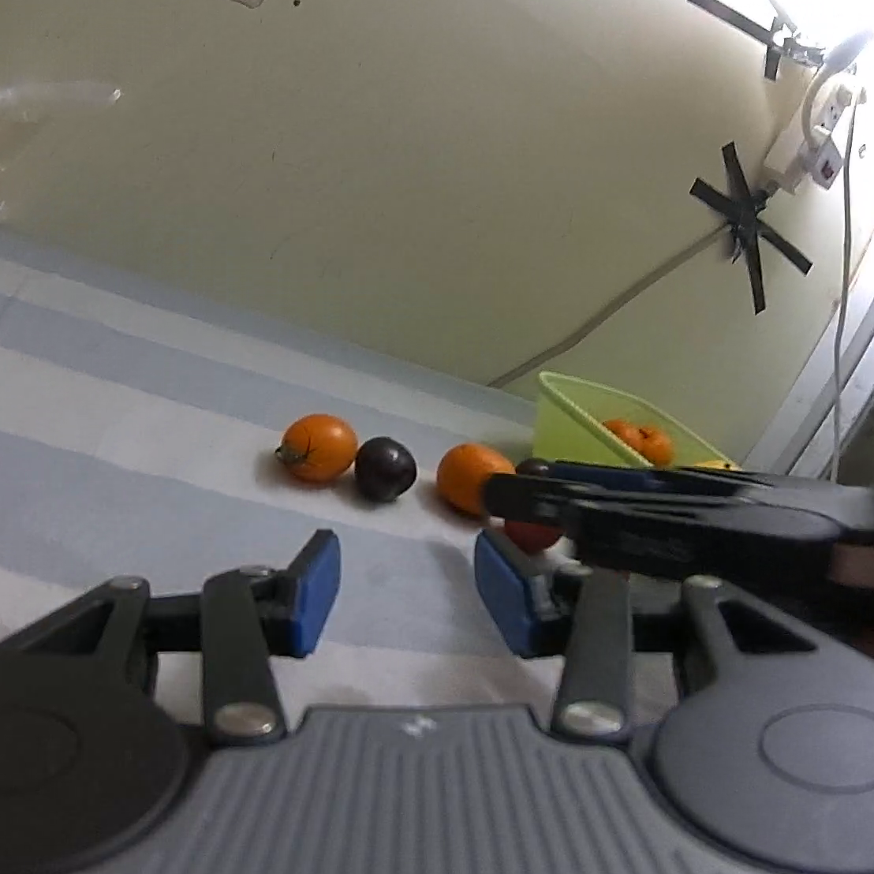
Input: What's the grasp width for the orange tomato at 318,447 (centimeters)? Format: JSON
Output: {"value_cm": 3.1}
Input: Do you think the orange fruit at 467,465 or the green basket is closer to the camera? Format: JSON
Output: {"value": "orange fruit"}
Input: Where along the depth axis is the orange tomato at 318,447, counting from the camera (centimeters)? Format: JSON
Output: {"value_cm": 23.5}
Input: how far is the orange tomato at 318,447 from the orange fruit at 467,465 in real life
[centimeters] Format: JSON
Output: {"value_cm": 7.1}
